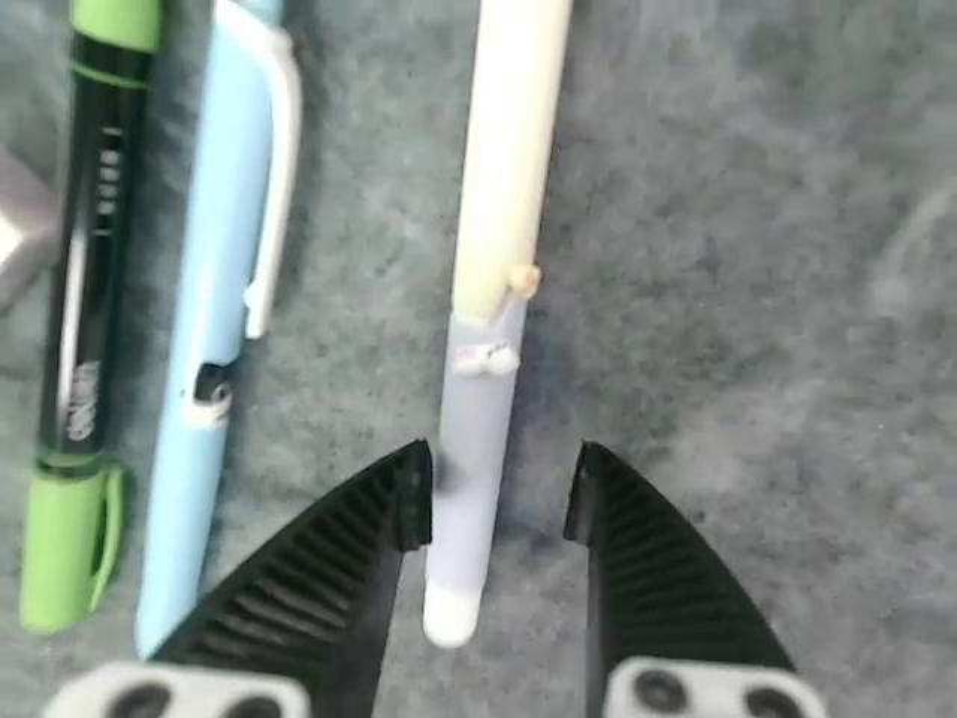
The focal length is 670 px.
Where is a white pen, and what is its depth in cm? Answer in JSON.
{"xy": [524, 33], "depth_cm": 9.6}
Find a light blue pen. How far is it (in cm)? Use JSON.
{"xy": [250, 115], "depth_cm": 10.3}
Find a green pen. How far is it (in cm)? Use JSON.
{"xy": [75, 501], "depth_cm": 12.8}
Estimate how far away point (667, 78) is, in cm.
10.3
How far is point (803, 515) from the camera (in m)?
0.134
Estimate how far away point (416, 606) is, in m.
0.147
